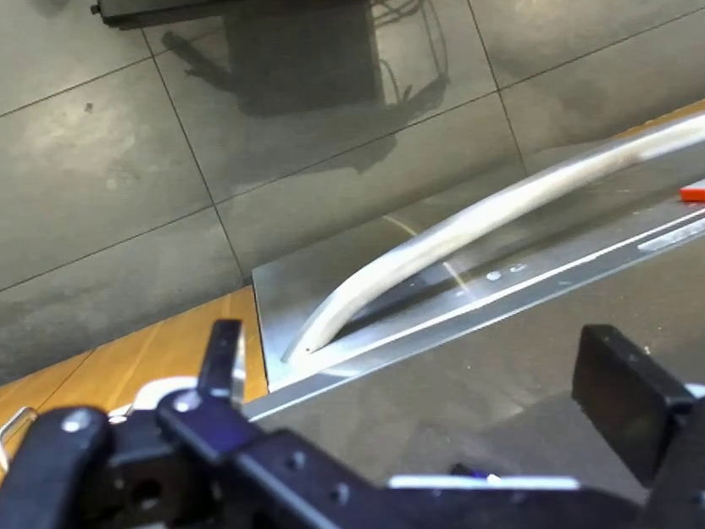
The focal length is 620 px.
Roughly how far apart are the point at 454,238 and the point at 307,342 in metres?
0.134

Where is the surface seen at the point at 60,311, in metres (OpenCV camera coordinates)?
(-0.544, 0.088, 1.116)

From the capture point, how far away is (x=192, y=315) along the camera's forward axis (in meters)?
0.990

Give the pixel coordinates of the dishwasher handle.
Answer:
(476,221)

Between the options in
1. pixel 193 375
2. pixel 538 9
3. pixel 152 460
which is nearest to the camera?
pixel 152 460

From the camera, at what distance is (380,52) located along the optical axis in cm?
114.8

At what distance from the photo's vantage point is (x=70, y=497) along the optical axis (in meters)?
0.086

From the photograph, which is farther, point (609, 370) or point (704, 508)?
point (609, 370)

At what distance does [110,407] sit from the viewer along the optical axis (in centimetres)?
62.5

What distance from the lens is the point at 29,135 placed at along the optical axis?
1.069 metres

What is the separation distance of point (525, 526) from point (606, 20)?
1299 millimetres

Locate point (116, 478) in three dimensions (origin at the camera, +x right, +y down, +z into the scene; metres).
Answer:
(-0.041, 0.038, 0.105)

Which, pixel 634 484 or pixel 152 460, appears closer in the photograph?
pixel 152 460

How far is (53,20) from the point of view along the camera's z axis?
3.449 feet

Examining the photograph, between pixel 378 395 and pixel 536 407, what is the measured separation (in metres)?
0.102

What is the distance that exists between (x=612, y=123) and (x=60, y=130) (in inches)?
39.99

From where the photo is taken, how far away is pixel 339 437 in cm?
38.5

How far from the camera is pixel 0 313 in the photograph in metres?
1.100
